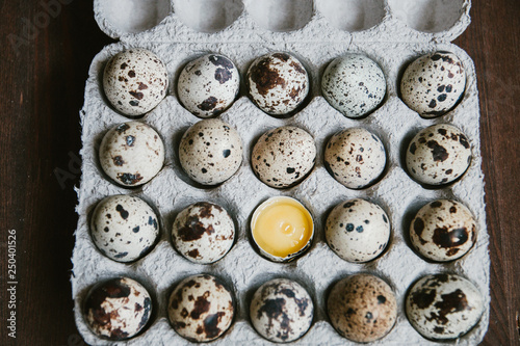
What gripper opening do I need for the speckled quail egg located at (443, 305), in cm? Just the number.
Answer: 2.8
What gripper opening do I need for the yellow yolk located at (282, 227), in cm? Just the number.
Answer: 2.3
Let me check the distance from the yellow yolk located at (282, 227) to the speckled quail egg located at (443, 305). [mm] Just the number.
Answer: 66
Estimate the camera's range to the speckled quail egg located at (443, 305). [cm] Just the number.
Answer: 21.6
